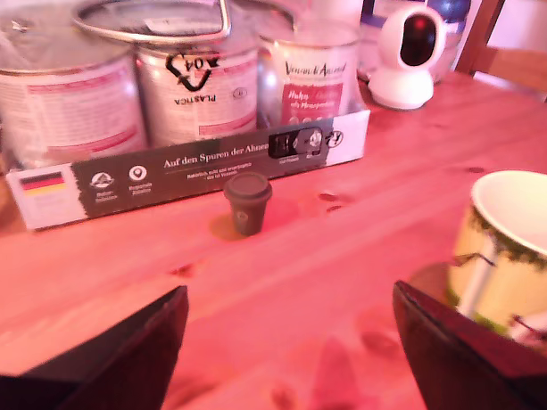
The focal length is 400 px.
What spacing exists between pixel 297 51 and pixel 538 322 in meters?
0.251

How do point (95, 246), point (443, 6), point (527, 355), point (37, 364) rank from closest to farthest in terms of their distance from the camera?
1. point (527, 355)
2. point (37, 364)
3. point (95, 246)
4. point (443, 6)

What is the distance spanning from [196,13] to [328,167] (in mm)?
192

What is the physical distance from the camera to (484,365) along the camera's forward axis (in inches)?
3.07

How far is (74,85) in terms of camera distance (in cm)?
26.3

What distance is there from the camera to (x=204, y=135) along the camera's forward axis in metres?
0.324

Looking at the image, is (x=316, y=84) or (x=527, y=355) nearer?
(x=527, y=355)

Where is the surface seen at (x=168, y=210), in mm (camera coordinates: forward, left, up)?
(333, 87, -5)

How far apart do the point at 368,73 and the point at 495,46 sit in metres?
0.301

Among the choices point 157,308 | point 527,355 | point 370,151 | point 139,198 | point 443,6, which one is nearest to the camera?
point 527,355

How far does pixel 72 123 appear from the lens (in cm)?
27.5

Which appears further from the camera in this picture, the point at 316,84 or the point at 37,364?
the point at 316,84

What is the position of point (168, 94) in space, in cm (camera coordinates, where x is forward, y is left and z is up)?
(30.3, 7.9, 8.3)

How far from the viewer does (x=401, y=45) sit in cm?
48.6

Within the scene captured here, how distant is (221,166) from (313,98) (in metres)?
0.100

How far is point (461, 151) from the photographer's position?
43.9 cm

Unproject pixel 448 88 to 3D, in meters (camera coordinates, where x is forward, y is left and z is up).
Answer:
(0.598, -0.257, 0.172)

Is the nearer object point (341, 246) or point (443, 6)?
point (341, 246)

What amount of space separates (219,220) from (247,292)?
80 mm

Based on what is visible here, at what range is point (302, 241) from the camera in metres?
0.309

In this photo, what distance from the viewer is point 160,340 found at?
0.105 m

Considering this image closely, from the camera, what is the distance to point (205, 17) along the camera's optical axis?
1.221 feet

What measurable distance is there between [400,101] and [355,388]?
39.4 centimetres
